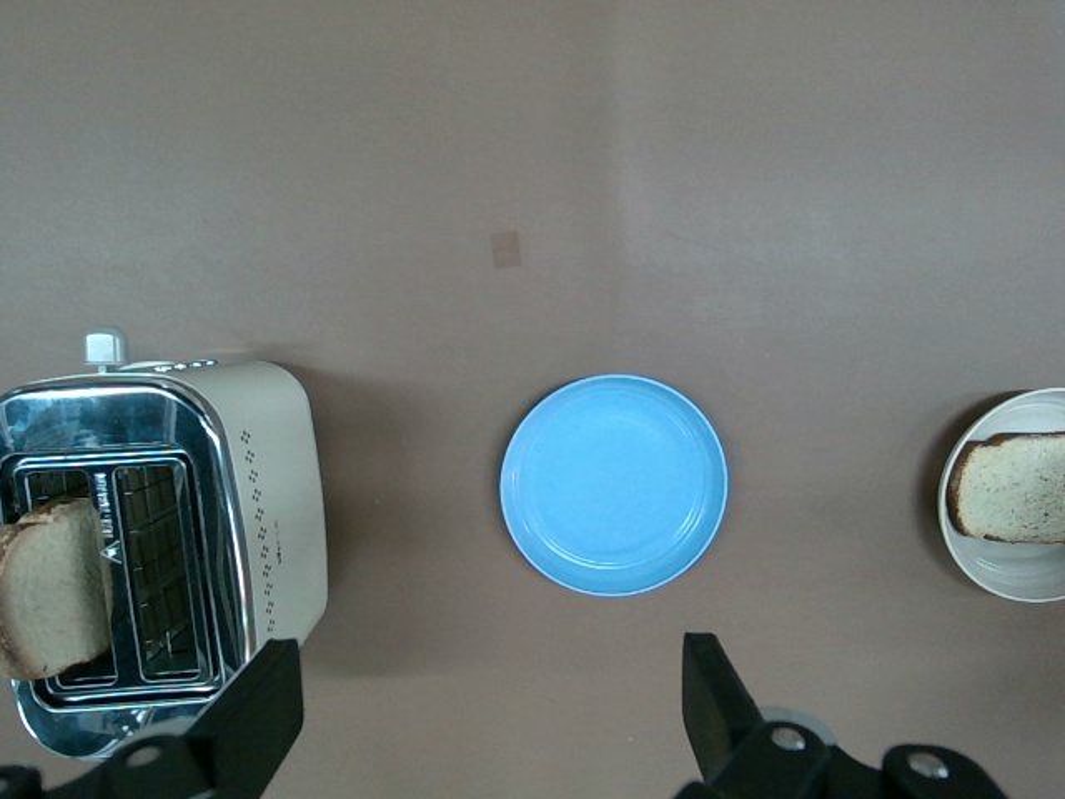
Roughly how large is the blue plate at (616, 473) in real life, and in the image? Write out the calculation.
True span ≈ 19.7 cm
Edge pixels: (501, 485), (726, 485)
Span in the image = 726 - 501 = 225 px
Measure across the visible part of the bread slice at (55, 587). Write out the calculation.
True span ≈ 10.1 cm
Edge pixels: (55, 503), (55, 673)
Span in the image = 673 - 503 = 170 px
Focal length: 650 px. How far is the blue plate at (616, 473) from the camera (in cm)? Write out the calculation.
Depth = focal length · true span / span in the image = 650 · 19.7 / 225 = 56.9 cm
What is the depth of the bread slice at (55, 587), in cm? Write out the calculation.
Depth = focal length · true span / span in the image = 650 · 10.1 / 170 = 38.6 cm
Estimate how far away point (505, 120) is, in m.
0.539
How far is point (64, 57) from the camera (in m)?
0.523
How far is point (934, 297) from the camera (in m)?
0.569
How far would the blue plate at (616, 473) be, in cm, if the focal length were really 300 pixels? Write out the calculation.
Depth = focal length · true span / span in the image = 300 · 19.7 / 225 = 26.3 cm
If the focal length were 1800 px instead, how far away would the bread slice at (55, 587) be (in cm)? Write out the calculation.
Depth = focal length · true span / span in the image = 1800 · 10.1 / 170 = 106.9 cm
